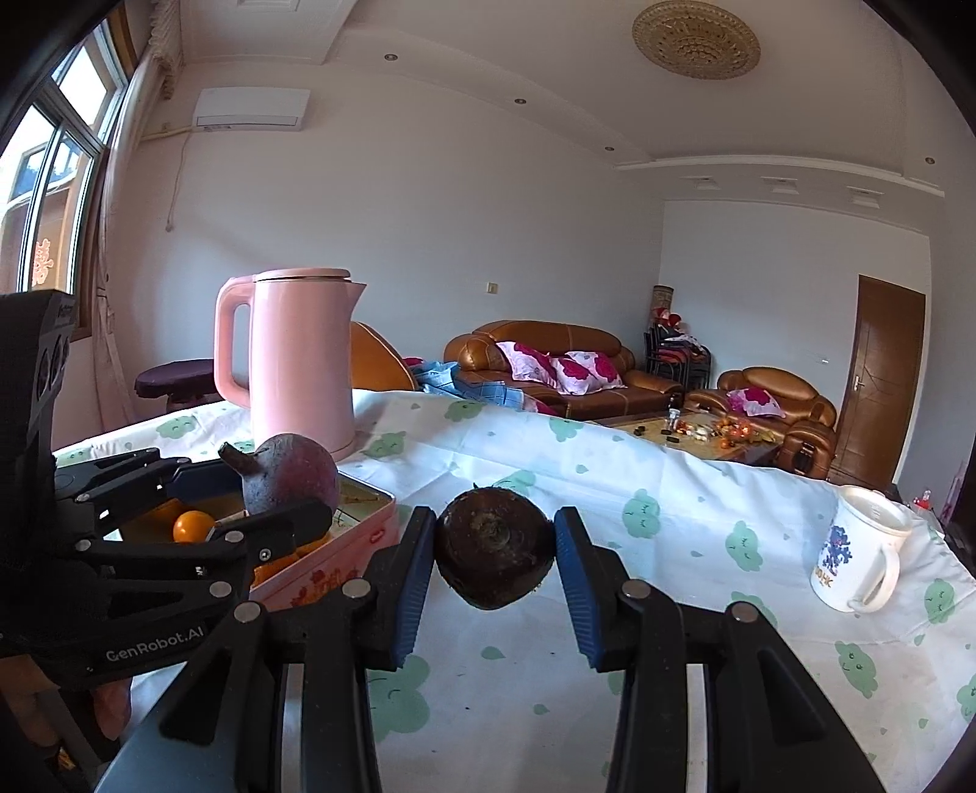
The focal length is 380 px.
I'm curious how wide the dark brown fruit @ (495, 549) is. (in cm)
3.9 centimetres wide.

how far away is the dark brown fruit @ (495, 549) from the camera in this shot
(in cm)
11.0 centimetres or so.

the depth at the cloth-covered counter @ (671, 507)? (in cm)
The cloth-covered counter @ (671, 507) sits about 36.7 centimetres away.

